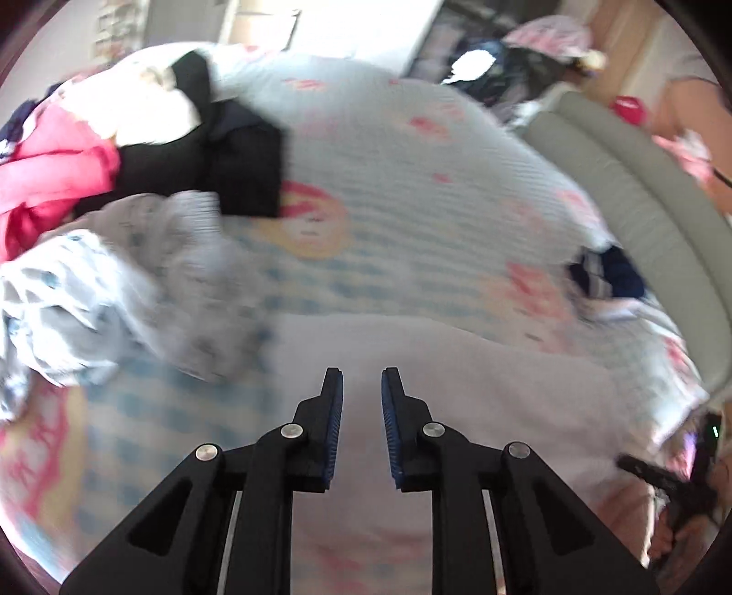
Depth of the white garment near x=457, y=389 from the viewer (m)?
approximately 0.189 m
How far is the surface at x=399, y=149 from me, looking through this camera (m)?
approximately 0.473 m
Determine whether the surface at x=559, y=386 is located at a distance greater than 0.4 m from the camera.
no
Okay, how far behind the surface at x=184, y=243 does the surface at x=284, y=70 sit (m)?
approximately 0.422 m
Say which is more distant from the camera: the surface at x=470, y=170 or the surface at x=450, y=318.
the surface at x=470, y=170
